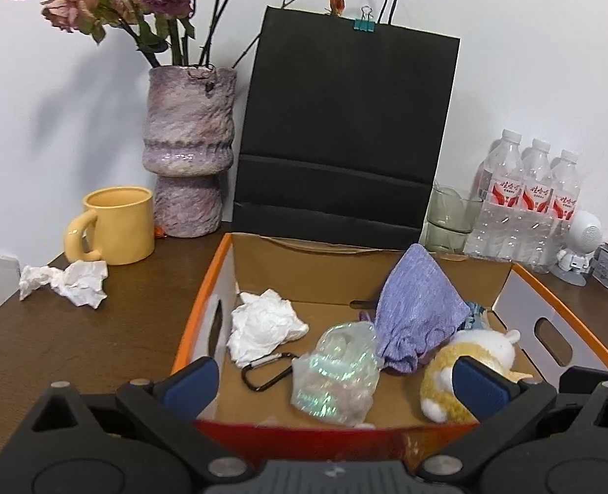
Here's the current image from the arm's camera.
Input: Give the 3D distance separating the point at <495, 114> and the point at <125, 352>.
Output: Around 60.8 cm.
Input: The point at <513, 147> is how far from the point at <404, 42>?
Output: Around 25.4 cm.
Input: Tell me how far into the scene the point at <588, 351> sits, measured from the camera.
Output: Around 24.7 cm.
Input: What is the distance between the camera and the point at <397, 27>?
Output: Around 39.6 cm.
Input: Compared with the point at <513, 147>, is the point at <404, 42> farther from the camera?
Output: No.
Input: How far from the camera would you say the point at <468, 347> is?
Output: Around 24.3 cm.
